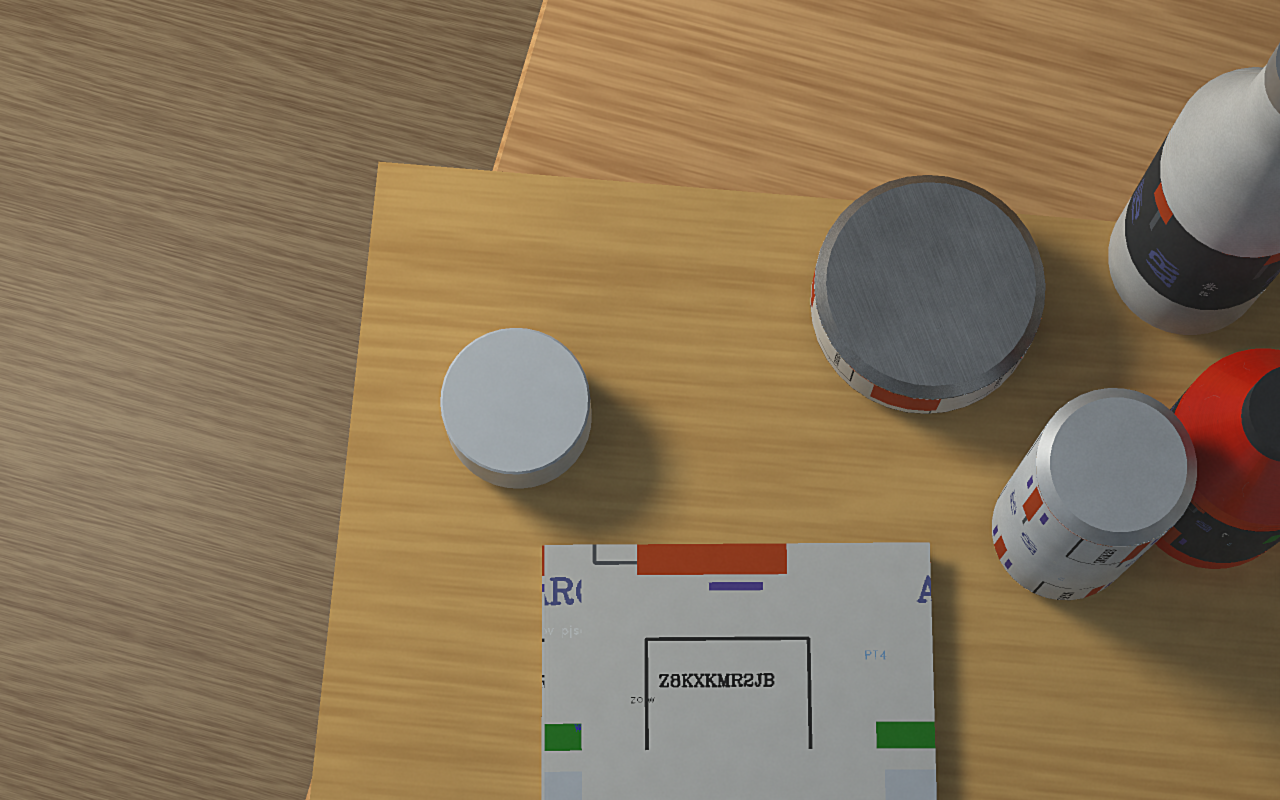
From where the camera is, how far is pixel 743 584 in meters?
1.074

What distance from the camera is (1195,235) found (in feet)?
3.248

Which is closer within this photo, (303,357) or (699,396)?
(699,396)

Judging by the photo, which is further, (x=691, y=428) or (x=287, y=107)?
(x=287, y=107)

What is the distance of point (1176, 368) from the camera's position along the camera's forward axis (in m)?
1.100

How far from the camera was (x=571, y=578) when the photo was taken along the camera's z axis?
107.5 cm

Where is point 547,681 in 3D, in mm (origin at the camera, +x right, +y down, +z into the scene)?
(-34, 103, 1067)

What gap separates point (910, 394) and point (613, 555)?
12.4cm

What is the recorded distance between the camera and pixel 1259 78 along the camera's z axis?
911mm

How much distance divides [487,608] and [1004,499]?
7.67 inches

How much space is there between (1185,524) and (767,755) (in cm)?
17.2

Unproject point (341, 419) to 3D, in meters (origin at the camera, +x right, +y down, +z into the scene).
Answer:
(-0.191, 0.013, 1.873)

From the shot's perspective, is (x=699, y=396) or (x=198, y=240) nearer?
(x=699, y=396)

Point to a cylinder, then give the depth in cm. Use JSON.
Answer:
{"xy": [516, 407], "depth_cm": 106.7}

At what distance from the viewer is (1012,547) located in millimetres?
1047

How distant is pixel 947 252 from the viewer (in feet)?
3.523

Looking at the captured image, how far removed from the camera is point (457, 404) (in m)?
1.067

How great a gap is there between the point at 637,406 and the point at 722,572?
0.072 metres
